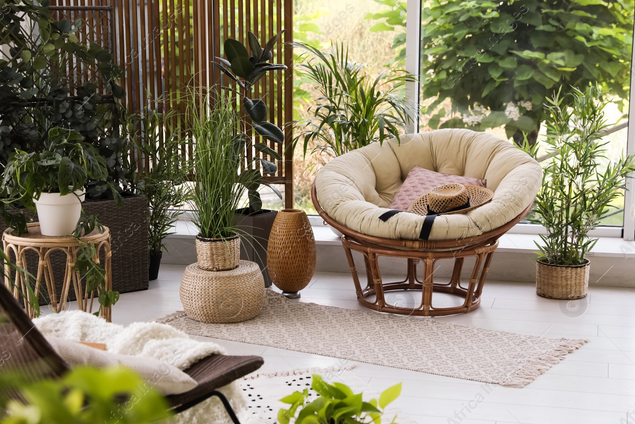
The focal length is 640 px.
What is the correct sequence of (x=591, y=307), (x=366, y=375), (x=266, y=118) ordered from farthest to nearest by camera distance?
(x=266, y=118) → (x=591, y=307) → (x=366, y=375)

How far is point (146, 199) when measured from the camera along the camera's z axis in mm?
3836

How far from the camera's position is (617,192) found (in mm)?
4115

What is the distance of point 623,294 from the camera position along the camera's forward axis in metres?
3.78

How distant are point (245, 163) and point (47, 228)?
1902 millimetres

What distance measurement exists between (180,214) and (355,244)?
4.14ft

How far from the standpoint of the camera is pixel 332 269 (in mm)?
4384

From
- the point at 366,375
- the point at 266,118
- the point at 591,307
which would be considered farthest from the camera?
the point at 266,118

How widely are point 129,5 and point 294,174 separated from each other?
66.2 inches

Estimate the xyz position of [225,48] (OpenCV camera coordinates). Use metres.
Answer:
(-0.56, -0.99, 3.85)

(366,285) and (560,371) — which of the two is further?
(366,285)

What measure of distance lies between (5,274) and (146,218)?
4.54 feet

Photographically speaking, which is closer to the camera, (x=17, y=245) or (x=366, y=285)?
(x=17, y=245)

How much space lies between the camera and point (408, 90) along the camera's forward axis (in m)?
4.62

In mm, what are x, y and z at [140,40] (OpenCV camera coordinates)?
(-1261, -1217, 4540)

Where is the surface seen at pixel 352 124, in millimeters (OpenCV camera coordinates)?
(223, -559, 4080)

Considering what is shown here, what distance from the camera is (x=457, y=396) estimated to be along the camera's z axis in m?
2.39

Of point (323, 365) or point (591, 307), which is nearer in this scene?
point (323, 365)

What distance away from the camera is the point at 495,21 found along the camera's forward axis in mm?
4481

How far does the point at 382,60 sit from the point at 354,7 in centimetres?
44

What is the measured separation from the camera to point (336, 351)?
2843 millimetres

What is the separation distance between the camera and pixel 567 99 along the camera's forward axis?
4.51 meters

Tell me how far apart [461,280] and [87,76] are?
275 cm
